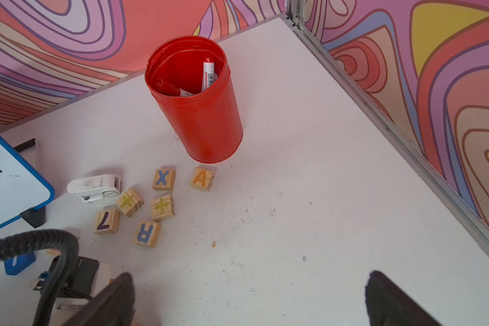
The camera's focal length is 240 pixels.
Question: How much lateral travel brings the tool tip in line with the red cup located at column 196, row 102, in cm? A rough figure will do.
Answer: left: 7 cm

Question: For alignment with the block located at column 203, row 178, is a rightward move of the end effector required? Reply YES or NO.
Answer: NO

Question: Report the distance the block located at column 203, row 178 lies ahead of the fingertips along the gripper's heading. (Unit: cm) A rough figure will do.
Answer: 26 cm

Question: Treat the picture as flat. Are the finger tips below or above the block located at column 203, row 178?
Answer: below

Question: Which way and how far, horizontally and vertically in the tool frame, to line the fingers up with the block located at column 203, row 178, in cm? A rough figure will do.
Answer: left: 8 cm, down: 12 cm

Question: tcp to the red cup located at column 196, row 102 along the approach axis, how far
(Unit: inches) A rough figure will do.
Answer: 9 in

